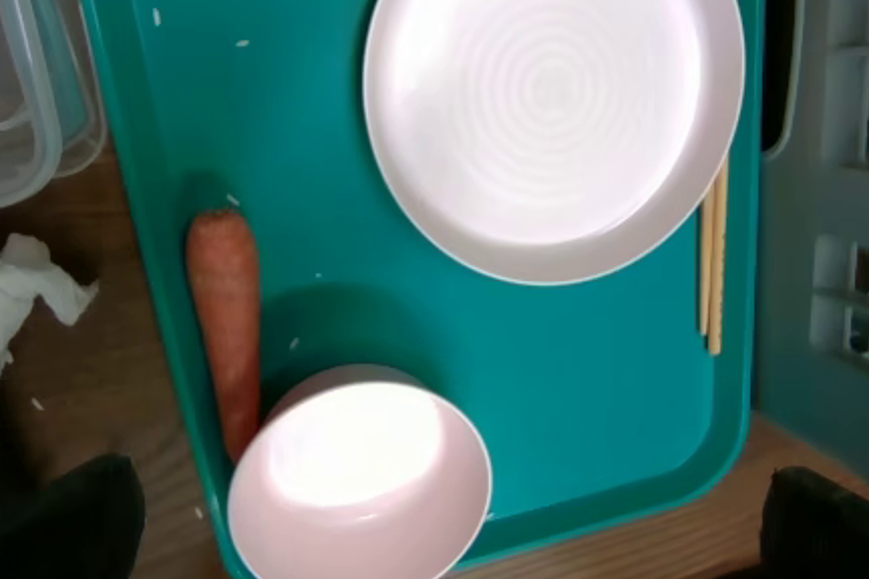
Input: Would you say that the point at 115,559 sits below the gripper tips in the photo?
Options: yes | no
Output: yes
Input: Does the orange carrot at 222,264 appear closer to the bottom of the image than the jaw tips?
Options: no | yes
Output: no
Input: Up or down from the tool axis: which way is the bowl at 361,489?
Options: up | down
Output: down
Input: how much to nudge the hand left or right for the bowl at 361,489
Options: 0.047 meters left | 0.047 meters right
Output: 0.047 meters left
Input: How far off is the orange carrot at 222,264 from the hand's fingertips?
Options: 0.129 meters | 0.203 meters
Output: 0.203 meters
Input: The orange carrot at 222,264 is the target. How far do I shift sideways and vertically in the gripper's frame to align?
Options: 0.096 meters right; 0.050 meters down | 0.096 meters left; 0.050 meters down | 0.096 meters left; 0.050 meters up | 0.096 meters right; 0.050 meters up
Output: 0.096 meters left; 0.050 meters down
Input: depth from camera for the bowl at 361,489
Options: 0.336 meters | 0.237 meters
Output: 0.336 meters
